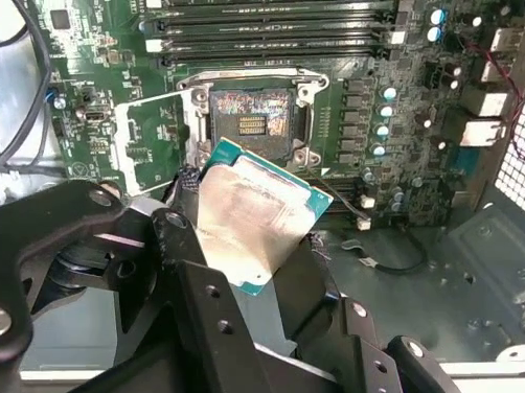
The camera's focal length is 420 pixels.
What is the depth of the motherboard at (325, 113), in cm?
28.0
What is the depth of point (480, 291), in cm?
25.5
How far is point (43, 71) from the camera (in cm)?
26.3
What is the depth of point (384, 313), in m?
0.271
